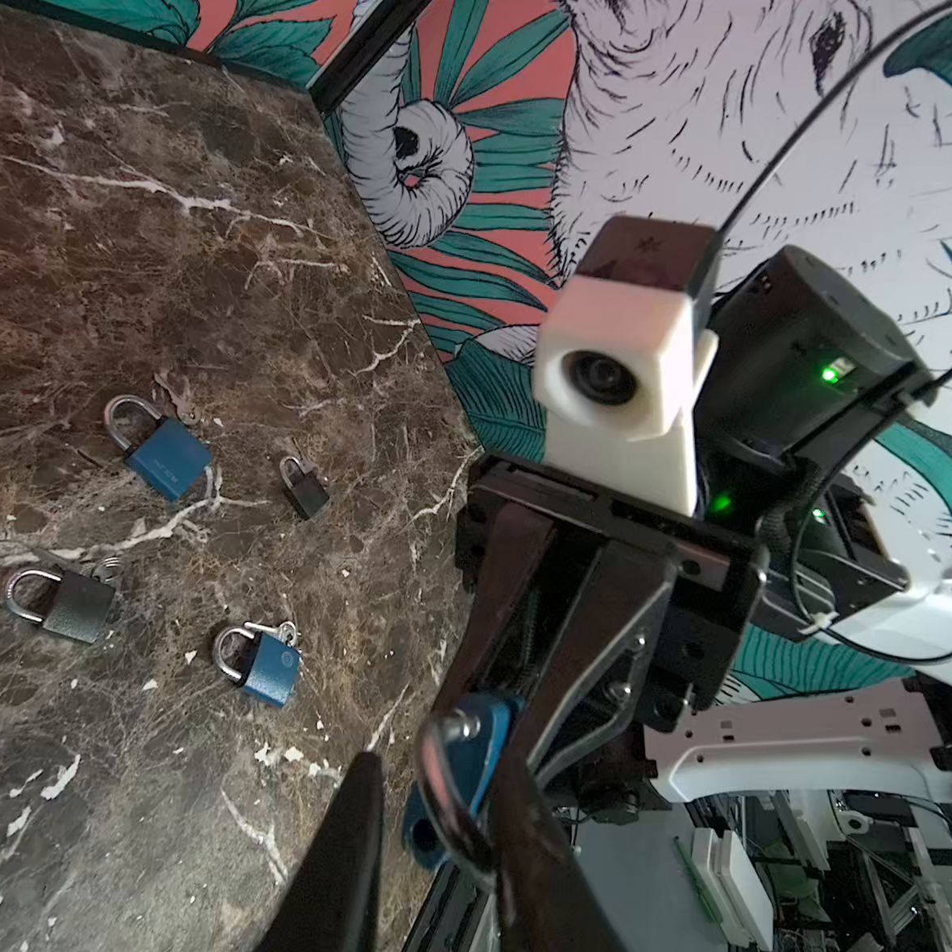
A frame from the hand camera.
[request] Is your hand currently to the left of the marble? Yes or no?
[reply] no
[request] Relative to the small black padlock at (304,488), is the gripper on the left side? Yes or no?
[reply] no
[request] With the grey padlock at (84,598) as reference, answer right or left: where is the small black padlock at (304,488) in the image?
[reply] right
